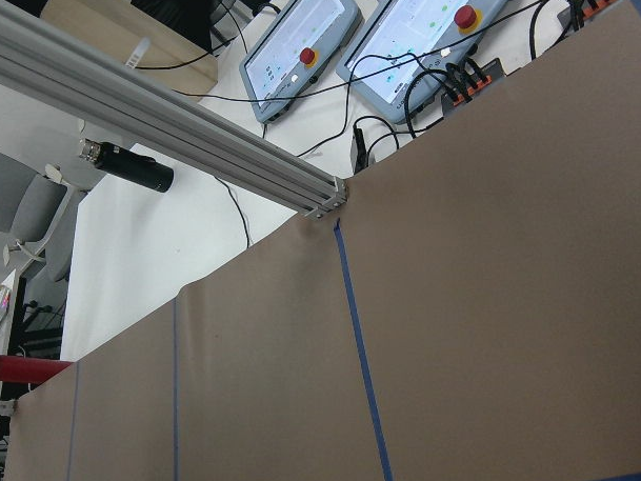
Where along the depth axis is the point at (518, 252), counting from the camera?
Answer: Approx. 47 centimetres.
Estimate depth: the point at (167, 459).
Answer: Approx. 78 centimetres.
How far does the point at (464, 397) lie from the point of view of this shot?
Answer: Approx. 47 centimetres.
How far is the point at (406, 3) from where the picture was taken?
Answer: Approx. 78 centimetres.
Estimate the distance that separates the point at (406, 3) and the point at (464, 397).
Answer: Approx. 62 centimetres.
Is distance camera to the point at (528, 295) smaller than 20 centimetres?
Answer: No.
